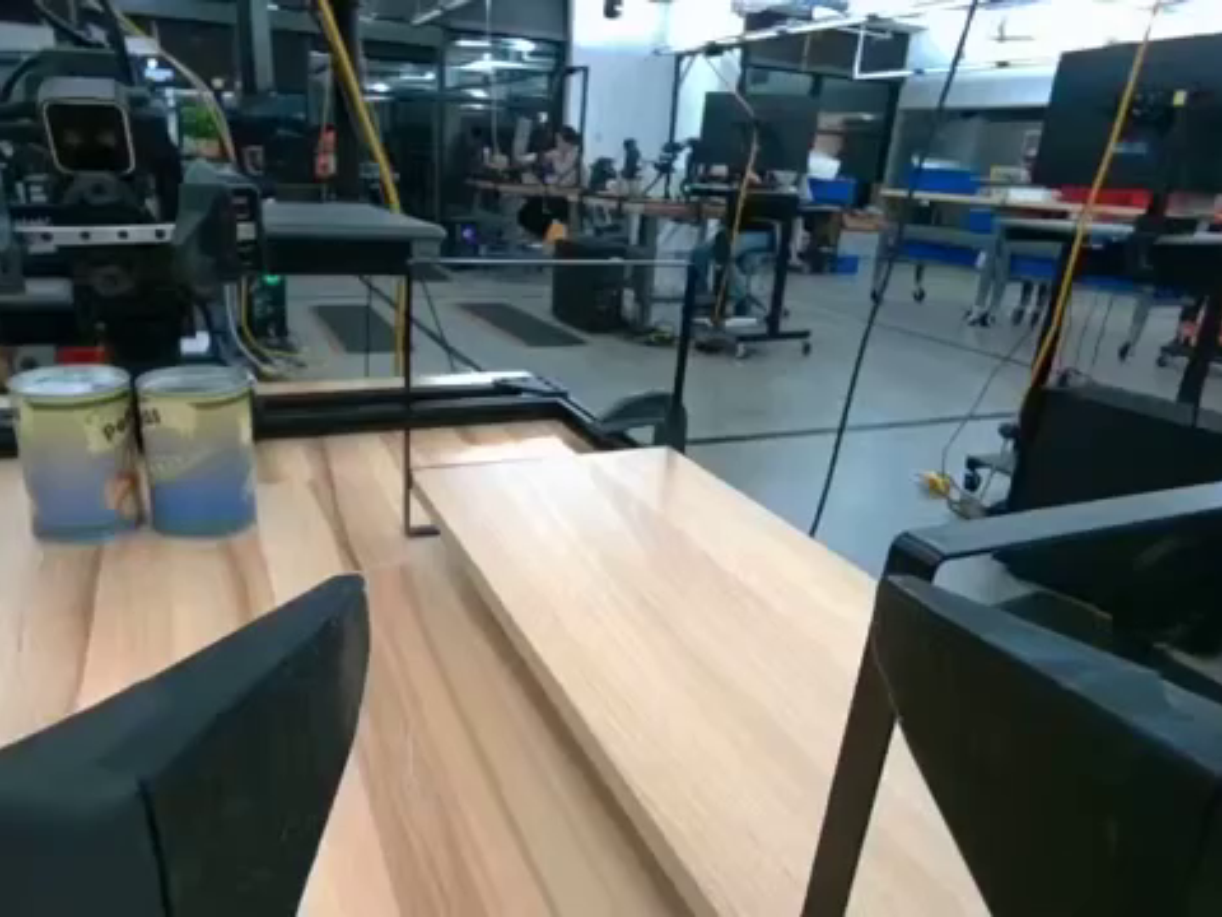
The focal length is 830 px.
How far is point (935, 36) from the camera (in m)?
4.59
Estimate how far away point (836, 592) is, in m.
0.42
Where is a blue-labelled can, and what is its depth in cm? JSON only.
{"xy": [192, 396], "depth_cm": 50.0}
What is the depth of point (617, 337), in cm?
454.8
